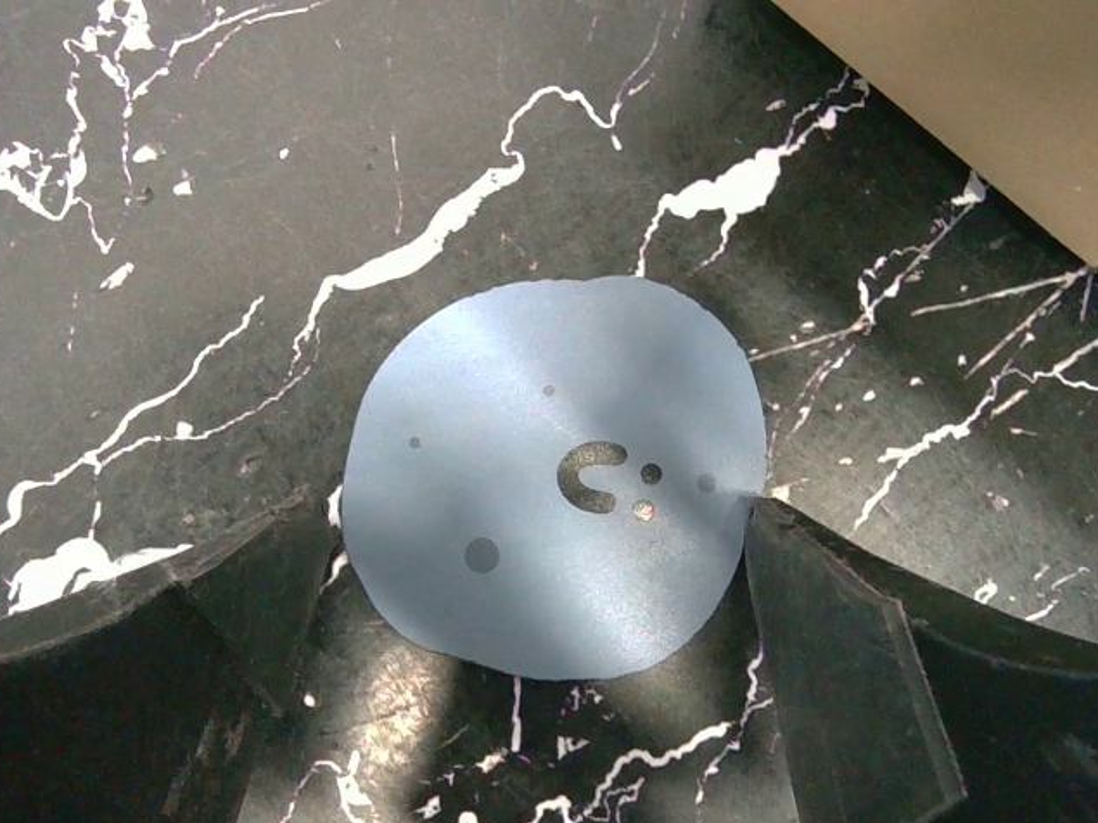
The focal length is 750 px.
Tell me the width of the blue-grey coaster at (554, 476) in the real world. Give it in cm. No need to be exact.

9 centimeters

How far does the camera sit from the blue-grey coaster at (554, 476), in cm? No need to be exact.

15 centimeters

